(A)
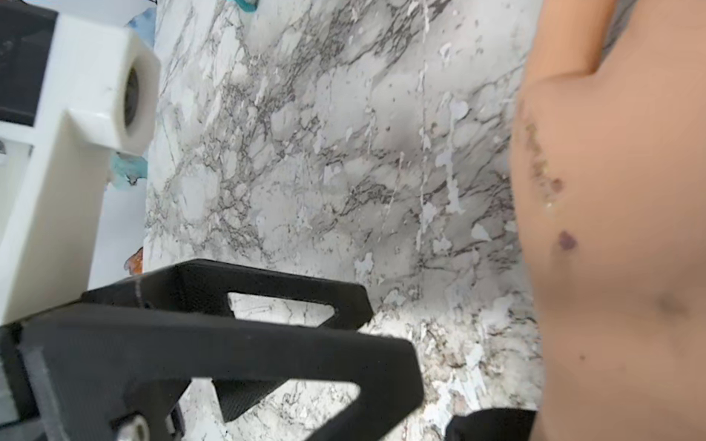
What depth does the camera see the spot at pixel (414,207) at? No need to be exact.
Approx. 218 millimeters
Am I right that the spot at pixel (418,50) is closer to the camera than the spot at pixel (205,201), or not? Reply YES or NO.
YES
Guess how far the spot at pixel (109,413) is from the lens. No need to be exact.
Approx. 90 millimeters
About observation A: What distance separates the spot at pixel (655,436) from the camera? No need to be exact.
Approx. 94 millimeters
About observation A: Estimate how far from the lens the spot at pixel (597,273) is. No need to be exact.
Approx. 103 millimeters
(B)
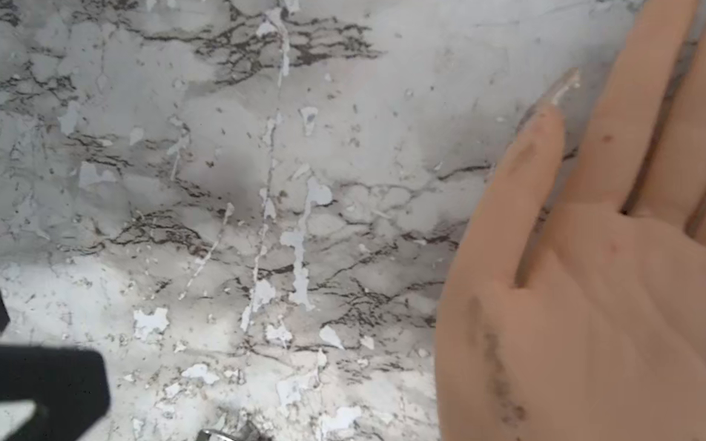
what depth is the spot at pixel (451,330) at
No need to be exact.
Approx. 133 millimeters
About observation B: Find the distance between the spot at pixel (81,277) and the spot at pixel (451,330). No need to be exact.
Approx. 152 millimeters
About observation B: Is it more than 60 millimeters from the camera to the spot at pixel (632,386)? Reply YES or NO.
YES
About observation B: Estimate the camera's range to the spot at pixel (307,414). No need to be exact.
Approx. 176 millimeters
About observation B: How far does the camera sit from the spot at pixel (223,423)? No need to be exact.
Approx. 182 millimeters
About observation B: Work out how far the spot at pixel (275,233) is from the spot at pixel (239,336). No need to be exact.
Approx. 39 millimeters
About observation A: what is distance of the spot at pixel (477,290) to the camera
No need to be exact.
Approx. 184 millimeters
